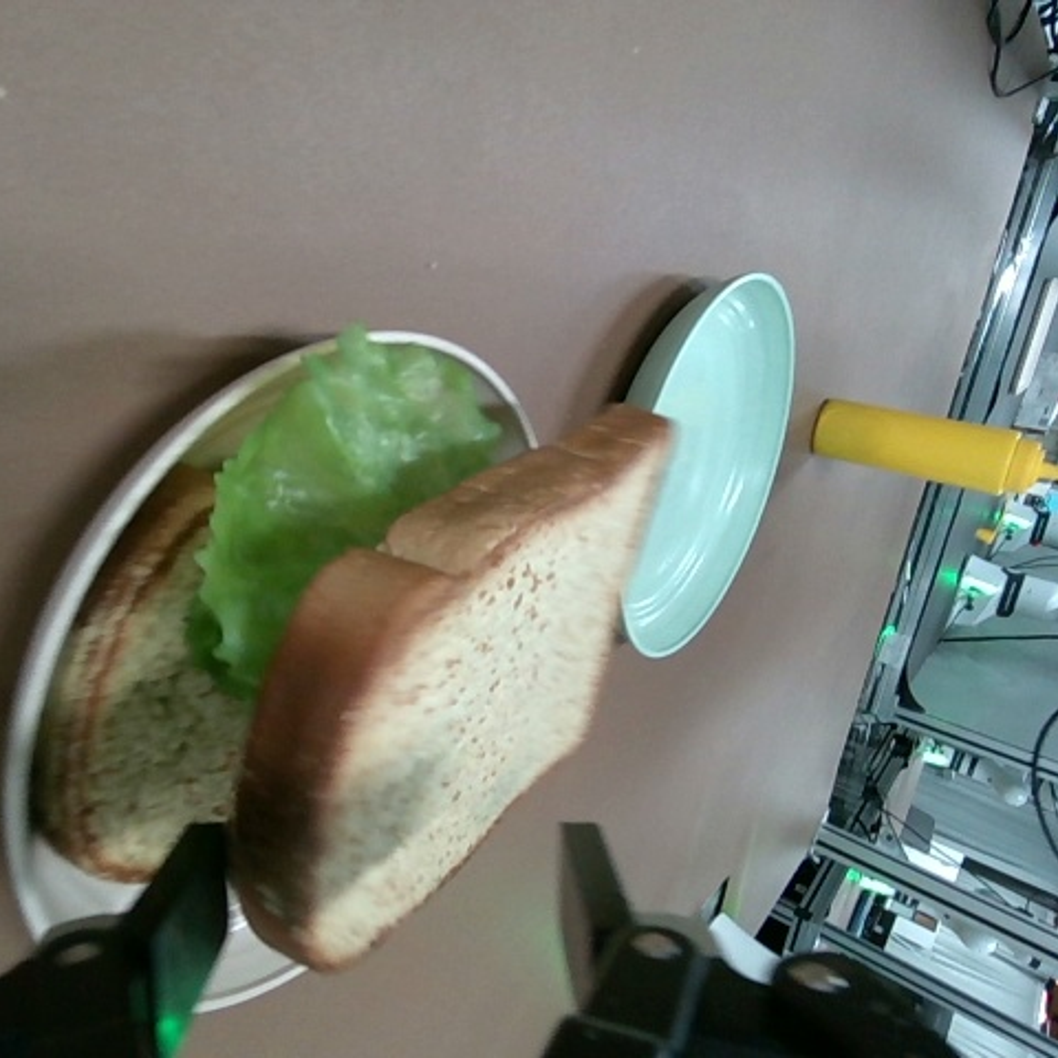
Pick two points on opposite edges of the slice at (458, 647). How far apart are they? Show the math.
Real size ≈ 14.4 cm
Endpoints: (233, 882), (669, 429)
Apparent size = sqrt((669 - 233)^2 + (882 - 429)^2) = 629 px
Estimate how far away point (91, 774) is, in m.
0.182
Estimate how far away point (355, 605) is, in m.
0.147
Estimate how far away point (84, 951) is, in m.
0.112
